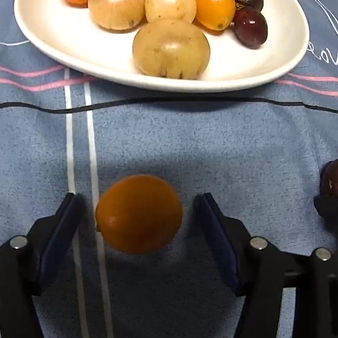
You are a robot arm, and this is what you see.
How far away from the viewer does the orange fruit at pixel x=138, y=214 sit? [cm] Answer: It's 9.4 centimeters away.
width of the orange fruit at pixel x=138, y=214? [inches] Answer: 1.5 inches or so.
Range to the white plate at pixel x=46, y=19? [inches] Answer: It's 6.3 inches away.
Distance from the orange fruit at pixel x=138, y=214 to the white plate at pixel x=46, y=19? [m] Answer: Straight line: 0.157 meters.
